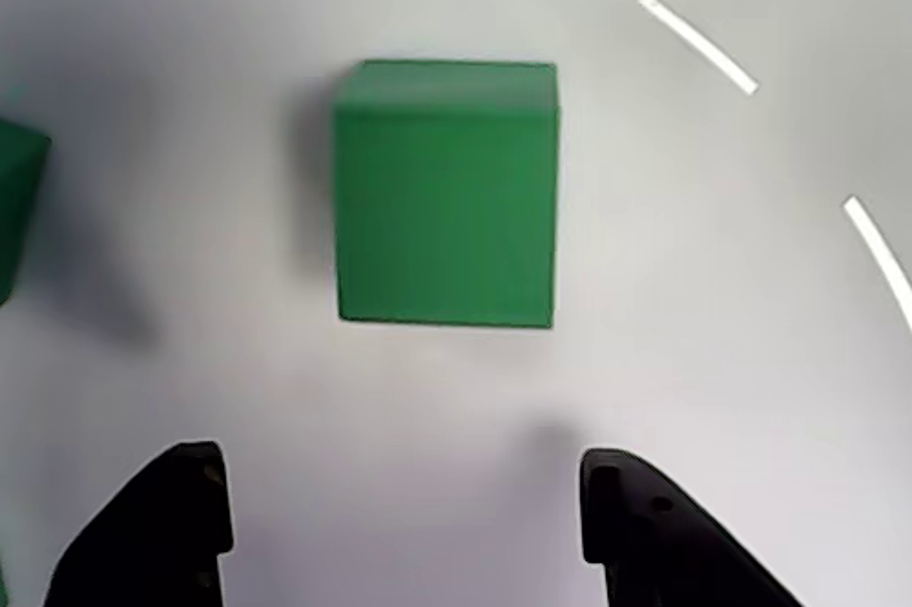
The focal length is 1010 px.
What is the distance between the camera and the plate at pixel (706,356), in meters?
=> 0.11 m
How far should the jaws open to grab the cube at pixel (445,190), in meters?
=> 0.02 m
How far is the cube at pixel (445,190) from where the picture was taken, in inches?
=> 3 in
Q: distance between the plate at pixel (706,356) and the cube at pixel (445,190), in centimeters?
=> 4 cm
